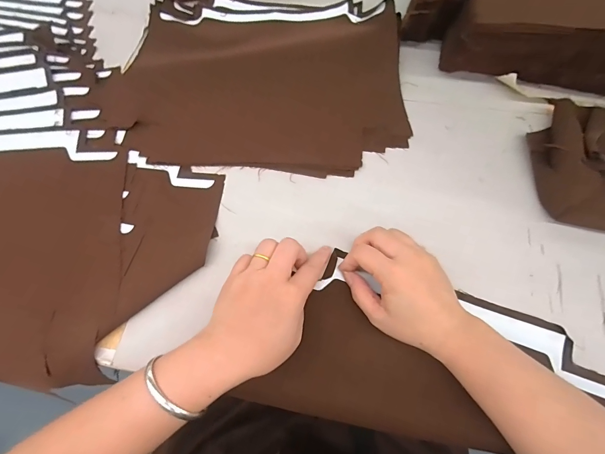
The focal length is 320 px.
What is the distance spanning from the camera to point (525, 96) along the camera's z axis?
0.391 m

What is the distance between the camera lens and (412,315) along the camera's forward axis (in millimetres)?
263

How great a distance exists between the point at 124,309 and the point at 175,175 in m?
0.161

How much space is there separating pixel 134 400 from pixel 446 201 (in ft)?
1.129

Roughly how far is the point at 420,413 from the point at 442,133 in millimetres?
314

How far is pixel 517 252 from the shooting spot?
0.329 metres

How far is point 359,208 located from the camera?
365 mm

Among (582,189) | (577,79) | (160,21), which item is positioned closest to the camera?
(582,189)

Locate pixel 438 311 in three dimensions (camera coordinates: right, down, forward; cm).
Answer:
(11.5, 7.1, 26.2)

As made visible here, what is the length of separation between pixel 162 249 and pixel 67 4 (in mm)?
459

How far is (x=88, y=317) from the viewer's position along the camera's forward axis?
316 mm

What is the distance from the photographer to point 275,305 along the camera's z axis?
26.8cm

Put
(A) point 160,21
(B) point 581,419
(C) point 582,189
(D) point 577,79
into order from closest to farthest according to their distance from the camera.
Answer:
(B) point 581,419, (C) point 582,189, (D) point 577,79, (A) point 160,21

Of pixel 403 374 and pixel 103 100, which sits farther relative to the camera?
pixel 103 100

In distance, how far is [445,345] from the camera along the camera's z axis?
0.254m

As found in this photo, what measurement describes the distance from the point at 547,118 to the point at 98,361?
566 mm

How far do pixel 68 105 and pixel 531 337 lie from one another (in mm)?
595

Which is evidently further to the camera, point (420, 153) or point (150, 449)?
point (420, 153)

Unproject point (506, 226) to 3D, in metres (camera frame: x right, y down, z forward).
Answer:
(0.223, 0.000, 0.336)

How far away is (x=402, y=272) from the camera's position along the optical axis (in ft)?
0.881

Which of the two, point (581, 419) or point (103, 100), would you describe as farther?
point (103, 100)

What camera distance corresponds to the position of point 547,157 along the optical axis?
0.357m

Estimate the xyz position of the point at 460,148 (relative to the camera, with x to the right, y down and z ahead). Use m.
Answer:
(0.194, -0.096, 0.381)
